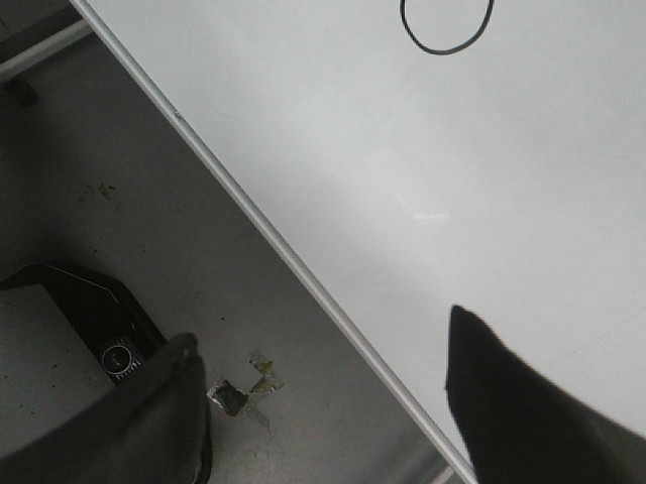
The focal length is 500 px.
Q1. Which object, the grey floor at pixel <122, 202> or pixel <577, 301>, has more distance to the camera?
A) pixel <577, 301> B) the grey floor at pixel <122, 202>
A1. B

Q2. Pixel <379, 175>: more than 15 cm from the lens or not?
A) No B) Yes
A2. B

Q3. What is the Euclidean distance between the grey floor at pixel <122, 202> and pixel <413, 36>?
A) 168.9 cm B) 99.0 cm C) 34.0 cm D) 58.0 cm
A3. B

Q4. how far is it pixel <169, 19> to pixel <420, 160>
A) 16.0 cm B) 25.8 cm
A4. B

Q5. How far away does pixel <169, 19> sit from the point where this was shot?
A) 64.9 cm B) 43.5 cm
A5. B

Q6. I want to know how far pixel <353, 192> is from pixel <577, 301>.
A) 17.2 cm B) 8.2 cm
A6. A

